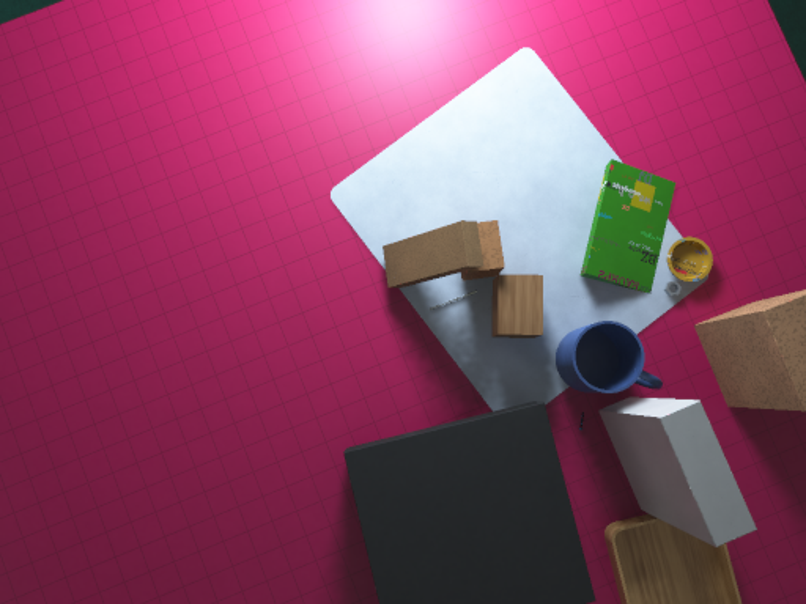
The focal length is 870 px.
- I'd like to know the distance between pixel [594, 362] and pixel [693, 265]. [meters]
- 0.166 meters
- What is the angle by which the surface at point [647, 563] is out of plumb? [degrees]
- 90 deg
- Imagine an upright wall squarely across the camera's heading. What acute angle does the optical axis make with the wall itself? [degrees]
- 6 deg
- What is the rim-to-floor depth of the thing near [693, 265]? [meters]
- 0.012 meters
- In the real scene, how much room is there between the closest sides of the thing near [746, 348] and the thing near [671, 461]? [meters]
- 0.101 meters
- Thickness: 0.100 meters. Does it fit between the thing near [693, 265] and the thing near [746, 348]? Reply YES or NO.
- NO
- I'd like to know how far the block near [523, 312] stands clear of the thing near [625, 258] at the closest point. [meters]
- 0.054 meters
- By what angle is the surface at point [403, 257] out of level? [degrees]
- 48 deg
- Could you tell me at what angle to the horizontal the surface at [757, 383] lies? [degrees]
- 90 deg
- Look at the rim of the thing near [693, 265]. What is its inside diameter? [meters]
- 0.045 meters
